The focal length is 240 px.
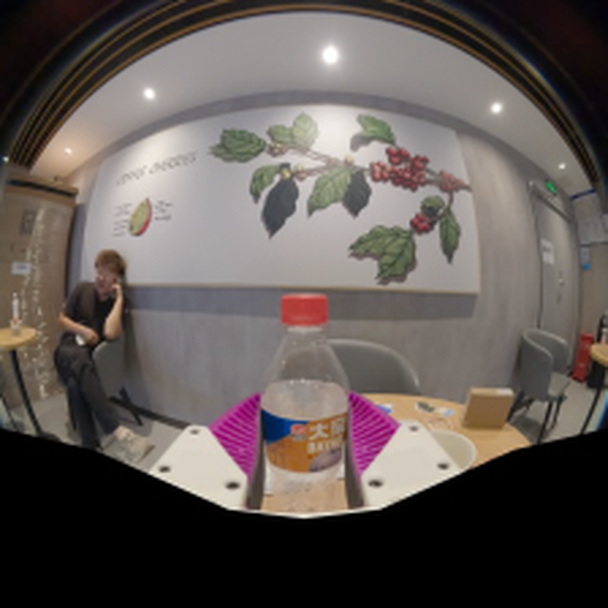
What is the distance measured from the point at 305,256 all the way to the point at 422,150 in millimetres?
1052

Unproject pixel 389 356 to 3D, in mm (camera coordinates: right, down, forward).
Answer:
(401, 254, 1050)

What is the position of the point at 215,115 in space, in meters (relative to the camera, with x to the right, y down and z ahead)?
(-0.617, -1.307, 1.163)

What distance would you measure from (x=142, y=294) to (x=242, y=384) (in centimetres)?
91.5

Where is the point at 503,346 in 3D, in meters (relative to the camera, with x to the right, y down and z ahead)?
(1.486, 0.322, 1.264)

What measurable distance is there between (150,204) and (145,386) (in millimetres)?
1307

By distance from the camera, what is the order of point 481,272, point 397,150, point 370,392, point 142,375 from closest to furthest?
point 370,392 → point 397,150 → point 481,272 → point 142,375

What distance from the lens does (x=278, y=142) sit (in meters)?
1.17

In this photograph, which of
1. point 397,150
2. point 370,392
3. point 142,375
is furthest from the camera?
point 142,375

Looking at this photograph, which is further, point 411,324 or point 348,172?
point 411,324

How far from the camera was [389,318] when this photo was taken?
4.161 ft

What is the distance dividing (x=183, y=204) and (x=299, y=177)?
0.72m

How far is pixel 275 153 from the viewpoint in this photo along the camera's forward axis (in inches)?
46.29

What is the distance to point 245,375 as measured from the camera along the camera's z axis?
1360 mm

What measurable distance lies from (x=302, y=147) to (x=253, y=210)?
47.9 cm

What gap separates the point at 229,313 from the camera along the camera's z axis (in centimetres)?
132.9

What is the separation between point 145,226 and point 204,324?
2.538ft

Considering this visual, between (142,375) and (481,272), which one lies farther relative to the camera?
(142,375)

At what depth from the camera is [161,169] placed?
120.1cm

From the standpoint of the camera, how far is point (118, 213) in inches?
48.47

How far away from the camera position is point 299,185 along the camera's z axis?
118.8 cm

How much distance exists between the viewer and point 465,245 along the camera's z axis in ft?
3.87
